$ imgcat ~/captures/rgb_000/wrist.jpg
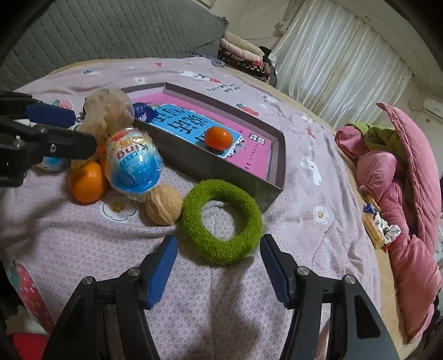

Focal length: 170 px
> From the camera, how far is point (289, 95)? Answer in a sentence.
The distance between the lens and point (289, 95) is 219.0 cm.
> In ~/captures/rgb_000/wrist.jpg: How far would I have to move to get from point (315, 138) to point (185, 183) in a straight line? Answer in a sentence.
Taking depth into account, point (315, 138) and point (185, 183) are 56.5 cm apart.
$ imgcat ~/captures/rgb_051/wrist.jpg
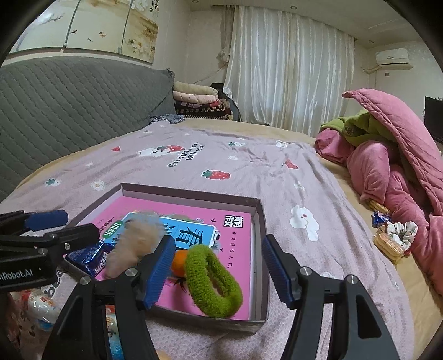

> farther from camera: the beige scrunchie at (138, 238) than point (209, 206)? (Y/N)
N.
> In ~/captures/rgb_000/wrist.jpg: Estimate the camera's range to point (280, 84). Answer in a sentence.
Point (280, 84) lies at roughly 211.2 cm from the camera.
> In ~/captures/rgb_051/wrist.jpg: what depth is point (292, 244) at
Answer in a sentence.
The range from the camera to point (292, 244) is 24.0 cm.
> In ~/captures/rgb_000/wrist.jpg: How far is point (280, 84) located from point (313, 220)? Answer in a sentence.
Measured in 3D, the distance from point (280, 84) to point (313, 220) is 268.9 cm.
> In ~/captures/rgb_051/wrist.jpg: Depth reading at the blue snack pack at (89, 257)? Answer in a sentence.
Along the camera's viewing axis, the blue snack pack at (89, 257) is 15.4 cm out.
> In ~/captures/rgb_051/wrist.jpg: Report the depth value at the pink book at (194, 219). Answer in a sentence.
The camera is separated from the pink book at (194, 219) by 29.2 cm.
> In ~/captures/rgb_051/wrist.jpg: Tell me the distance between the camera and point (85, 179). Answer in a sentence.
Point (85, 179) has a depth from the camera of 36.8 cm.
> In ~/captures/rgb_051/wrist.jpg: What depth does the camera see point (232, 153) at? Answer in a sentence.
The estimated depth of point (232, 153) from the camera is 62.0 cm.
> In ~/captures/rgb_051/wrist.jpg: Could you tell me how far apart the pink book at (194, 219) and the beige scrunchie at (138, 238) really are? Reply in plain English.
Straight-line distance, the pink book at (194, 219) to the beige scrunchie at (138, 238): 14.5 cm.
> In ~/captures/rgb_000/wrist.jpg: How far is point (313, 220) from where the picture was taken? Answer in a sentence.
The camera depth at point (313, 220) is 21.7 cm.
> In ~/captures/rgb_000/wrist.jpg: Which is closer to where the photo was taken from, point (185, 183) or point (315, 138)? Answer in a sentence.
Point (185, 183) and point (315, 138) differ in depth, and the closer of them is point (185, 183).
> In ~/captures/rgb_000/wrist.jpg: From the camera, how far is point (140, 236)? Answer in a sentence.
Measured from the camera, point (140, 236) is 12.1 cm away.
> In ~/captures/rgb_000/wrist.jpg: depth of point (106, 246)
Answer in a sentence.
From where the picture was taken, point (106, 246) is about 10.4 cm away.
